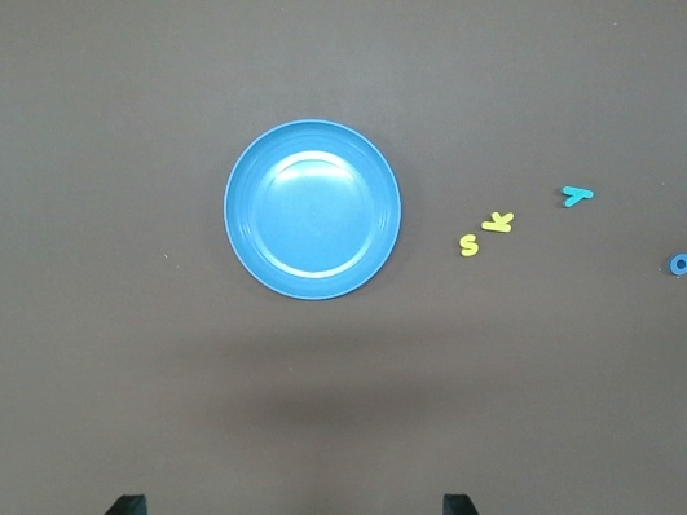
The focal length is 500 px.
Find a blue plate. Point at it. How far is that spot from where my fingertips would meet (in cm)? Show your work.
Where the fingertips would meet: pixel (297, 505), depth ≈ 16.4 cm
Blue plate: pixel (312, 199), depth ≈ 57.4 cm
Forward = object depth − fingertip depth = 57.4 − 16.4 = 41.0 cm
Right of the fingertips ≈ -0.8 cm
Down from the fingertips ≈ -19.5 cm
Total distance = √(forward² + right² + down²) = √(41.0² + (-0.8)² + (-19.5)²) = 45.4 cm
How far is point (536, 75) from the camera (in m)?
0.55
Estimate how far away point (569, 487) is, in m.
0.65
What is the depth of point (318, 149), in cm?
56.0
